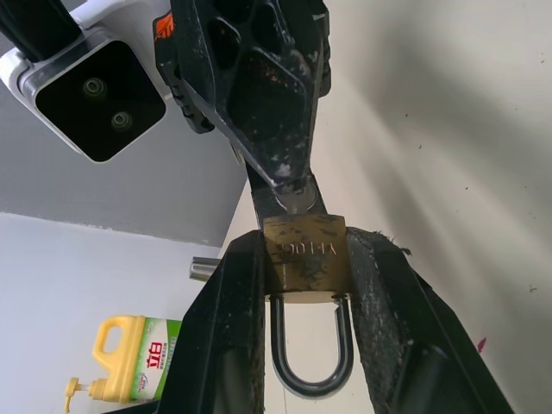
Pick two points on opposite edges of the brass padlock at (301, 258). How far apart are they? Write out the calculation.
Actual size: about 2.1 cm
Opposite edges: (270, 259), (349, 257)
Size in pixels = sqrt((349 - 270)^2 + (259 - 257)^2) = 79 px
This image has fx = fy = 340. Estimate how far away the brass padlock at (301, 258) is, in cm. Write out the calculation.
Distance from the camera = focal length * actual size / size in pixels = 340 * 2.1 / 79 = 9.0 cm
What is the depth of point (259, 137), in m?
0.08
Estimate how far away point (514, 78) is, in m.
0.14
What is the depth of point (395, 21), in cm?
24.5
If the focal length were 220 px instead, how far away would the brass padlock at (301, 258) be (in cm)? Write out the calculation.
Distance from the camera = focal length * actual size / size in pixels = 220 * 2.1 / 79 = 5.8 cm
